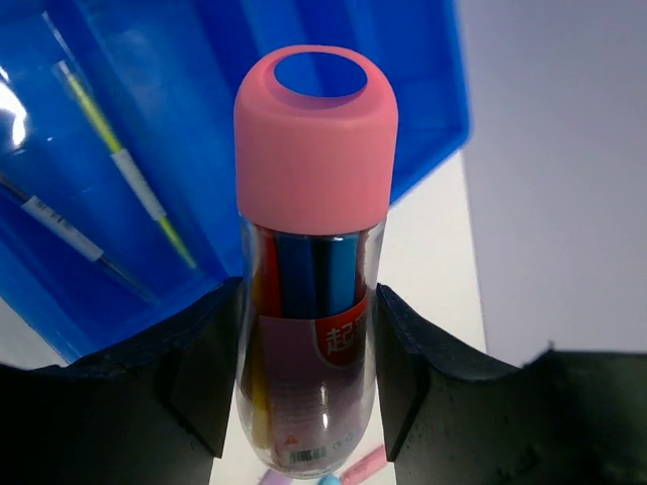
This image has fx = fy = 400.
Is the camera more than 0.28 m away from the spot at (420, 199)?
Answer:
yes
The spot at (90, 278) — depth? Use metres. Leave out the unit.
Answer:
0.247
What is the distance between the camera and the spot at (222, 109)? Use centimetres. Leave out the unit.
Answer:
28.3
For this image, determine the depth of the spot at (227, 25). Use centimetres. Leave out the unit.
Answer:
24.3
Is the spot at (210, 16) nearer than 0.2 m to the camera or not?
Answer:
no
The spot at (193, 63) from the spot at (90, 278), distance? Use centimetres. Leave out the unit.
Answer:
15.4
